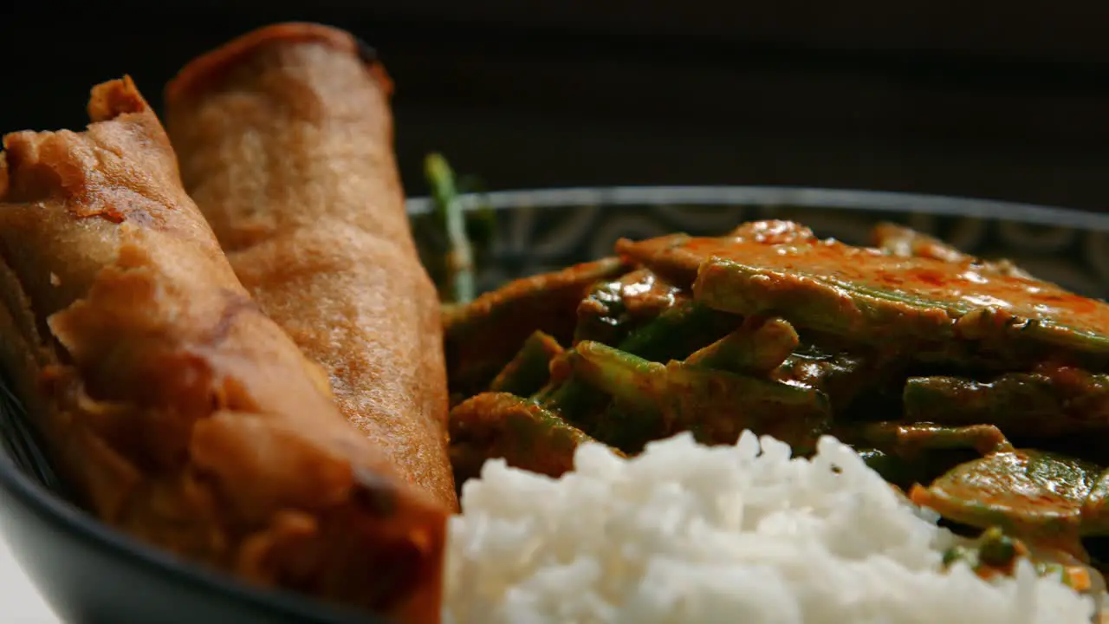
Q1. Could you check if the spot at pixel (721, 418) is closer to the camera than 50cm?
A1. yes

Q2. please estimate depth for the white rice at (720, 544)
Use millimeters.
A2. 191

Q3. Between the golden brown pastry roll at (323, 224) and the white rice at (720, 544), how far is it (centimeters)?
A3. 9.2

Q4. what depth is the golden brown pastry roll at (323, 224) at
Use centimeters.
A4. 25.7

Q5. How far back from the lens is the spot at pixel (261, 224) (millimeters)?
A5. 256

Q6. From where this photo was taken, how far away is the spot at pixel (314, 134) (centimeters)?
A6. 27.3

